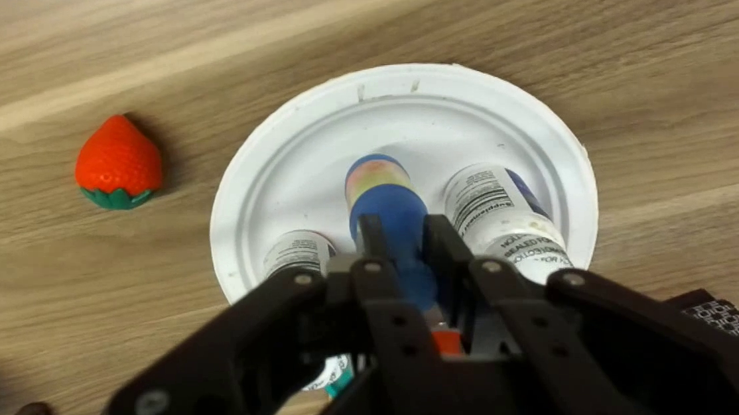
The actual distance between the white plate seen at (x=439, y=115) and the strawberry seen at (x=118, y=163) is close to 16.5 centimeters.
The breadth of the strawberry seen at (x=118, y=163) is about 4.3 centimeters.
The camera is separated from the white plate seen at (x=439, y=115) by 25.6 centimeters.
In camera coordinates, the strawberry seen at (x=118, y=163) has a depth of 24.1 centimeters.
